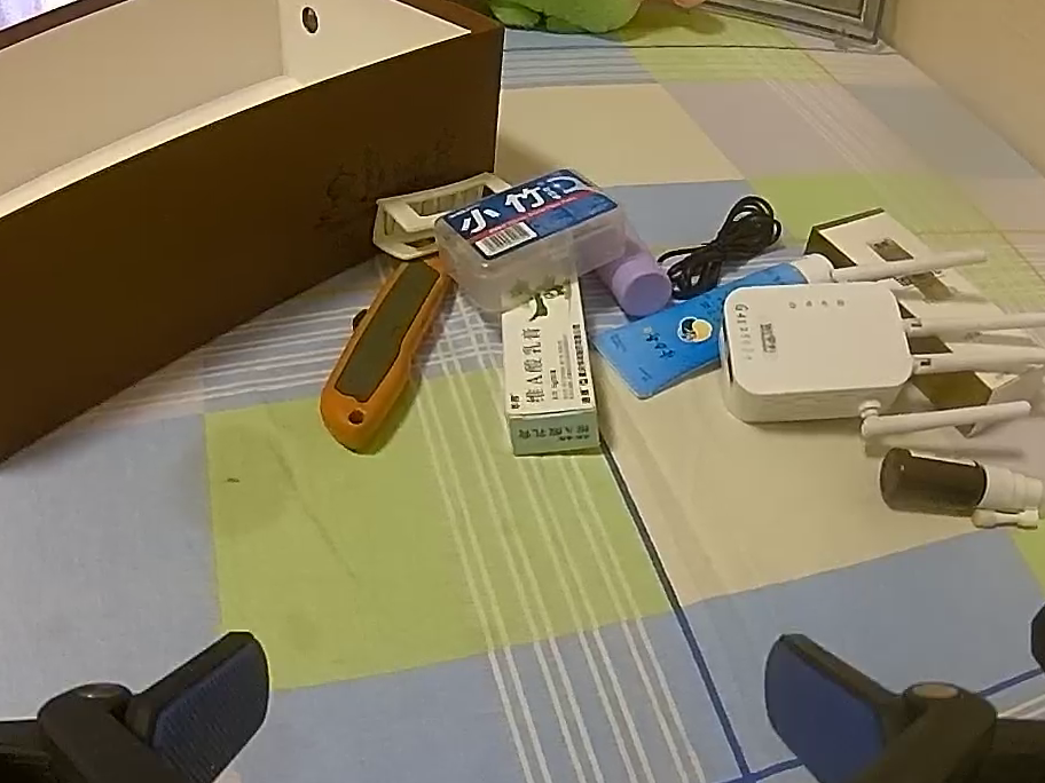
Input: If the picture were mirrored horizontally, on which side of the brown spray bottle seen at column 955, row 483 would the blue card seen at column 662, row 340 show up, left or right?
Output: Right.
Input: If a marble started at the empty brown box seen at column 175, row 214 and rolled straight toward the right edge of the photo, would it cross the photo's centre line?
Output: Yes.
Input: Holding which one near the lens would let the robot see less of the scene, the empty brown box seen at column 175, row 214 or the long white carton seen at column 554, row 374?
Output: The empty brown box.
